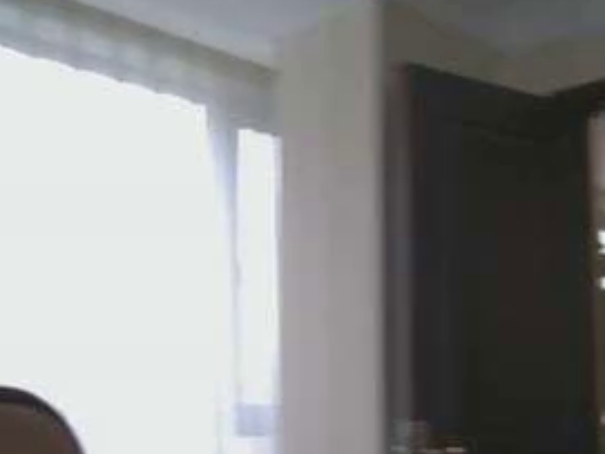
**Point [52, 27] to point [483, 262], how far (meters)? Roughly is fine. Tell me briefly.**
Between point [52, 27] and point [483, 262], the distance is 1.6 meters.

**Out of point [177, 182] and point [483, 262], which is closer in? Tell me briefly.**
Comparing how far point [177, 182] and point [483, 262] are from the camera, the nearer is point [483, 262].

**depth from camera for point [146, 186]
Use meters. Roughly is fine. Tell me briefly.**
The estimated depth of point [146, 186] from the camera is 3.1 meters.

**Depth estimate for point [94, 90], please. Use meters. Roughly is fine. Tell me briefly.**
The estimated depth of point [94, 90] from the camera is 3.0 meters.

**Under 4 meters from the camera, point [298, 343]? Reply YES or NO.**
YES

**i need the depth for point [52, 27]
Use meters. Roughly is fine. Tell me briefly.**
In camera coordinates, point [52, 27] has a depth of 2.9 meters.

